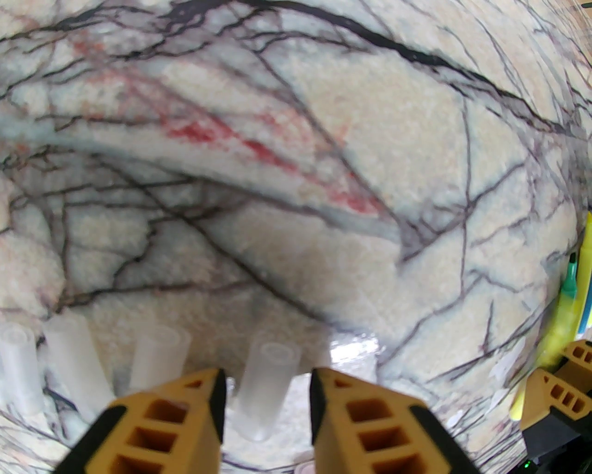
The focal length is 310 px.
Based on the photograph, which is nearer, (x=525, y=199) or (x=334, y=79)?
(x=334, y=79)

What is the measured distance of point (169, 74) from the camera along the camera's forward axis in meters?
0.075

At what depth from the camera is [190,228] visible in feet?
0.273

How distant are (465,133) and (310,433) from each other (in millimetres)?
133

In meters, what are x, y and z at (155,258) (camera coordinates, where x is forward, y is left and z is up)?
(0.083, 0.032, -0.009)

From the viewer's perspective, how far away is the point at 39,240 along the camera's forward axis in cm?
7.5

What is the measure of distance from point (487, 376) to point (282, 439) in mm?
120

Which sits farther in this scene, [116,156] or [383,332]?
[383,332]

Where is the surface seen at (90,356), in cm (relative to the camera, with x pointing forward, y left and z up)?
(8.3, 6.0, -4.3)

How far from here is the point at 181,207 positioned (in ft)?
0.268

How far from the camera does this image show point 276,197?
8.6 centimetres

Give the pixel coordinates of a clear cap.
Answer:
(269, 408)

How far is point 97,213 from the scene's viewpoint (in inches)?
3.06

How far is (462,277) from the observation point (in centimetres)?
10.3

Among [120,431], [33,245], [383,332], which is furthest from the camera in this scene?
[383,332]

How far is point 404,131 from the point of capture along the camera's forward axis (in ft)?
0.292

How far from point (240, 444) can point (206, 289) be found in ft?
0.230

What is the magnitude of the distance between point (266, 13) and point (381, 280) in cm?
9.2
